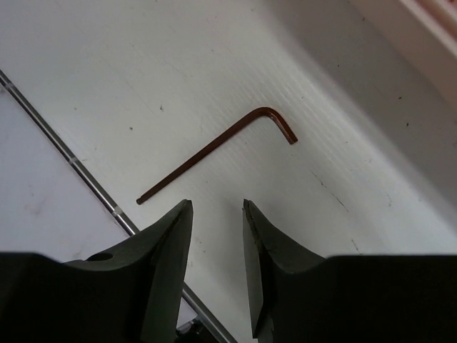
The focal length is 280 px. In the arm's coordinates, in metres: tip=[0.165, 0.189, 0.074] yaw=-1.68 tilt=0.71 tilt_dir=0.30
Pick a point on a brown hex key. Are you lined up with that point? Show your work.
Brown hex key: at (268, 112)
Spot straight below the gripper: (249, 177)
Offset right in the picture ≈ 0.014 m
Offset up in the picture ≈ 0.049 m
Picture right, in the arm's axes = (cos(yaw), sin(yaw)) = (cos(-1.68), sin(-1.68)) = (-0.109, -0.994)
Picture up, in the arm's axes = (-sin(yaw), cos(yaw)) = (0.994, -0.109)
Move = offset right * picture right + offset up * picture up = 0.014 * (-0.109, -0.994) + 0.049 * (0.994, -0.109) = (0.047, -0.019) m
Goal = tip + move = (0.165, 0.189) + (0.047, -0.019) = (0.212, 0.170) m
Distance to move = sqrt(0.047^2 + (-0.019)^2) = 0.051 m
Lined up (within 0.02 m)? 0.051 >= 0.02, so no
